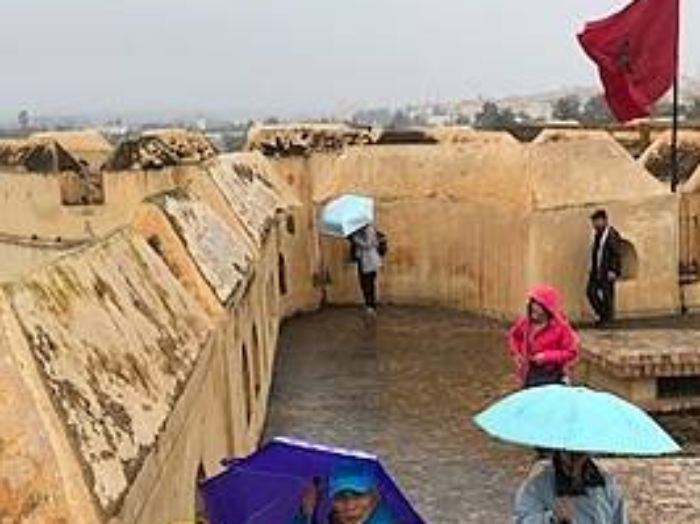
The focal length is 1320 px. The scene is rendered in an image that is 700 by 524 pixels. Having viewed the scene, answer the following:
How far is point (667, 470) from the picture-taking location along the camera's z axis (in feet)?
21.9

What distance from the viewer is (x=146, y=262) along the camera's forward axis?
578cm

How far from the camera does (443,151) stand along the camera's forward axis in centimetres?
1481

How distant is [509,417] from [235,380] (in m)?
3.13

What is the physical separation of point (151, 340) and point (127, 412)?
3.23 feet

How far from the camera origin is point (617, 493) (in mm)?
4611

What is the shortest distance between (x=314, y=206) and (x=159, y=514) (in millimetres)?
11354

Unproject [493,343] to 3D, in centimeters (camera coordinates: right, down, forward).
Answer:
(137, 78, 1251)

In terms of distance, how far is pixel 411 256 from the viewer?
48.9ft

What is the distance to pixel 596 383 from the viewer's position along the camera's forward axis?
34.4ft

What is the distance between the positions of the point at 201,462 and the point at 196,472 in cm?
25

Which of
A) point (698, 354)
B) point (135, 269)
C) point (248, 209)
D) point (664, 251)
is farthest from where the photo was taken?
point (664, 251)

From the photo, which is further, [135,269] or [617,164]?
[617,164]

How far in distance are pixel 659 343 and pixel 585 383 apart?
773mm

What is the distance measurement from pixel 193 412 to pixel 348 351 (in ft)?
23.9

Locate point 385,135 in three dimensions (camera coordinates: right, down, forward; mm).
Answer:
(480, -1694, 17677)

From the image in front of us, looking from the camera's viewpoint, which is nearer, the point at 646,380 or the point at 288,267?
the point at 646,380

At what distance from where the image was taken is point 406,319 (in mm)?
14054

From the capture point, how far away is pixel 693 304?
548 inches

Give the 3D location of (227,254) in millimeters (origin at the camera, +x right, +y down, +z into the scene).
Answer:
(-759, -48, 8229)

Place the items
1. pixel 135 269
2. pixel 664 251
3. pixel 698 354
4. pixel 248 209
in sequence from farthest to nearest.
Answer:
pixel 664 251, pixel 248 209, pixel 698 354, pixel 135 269

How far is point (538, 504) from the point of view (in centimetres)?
450

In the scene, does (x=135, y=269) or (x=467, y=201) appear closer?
(x=135, y=269)
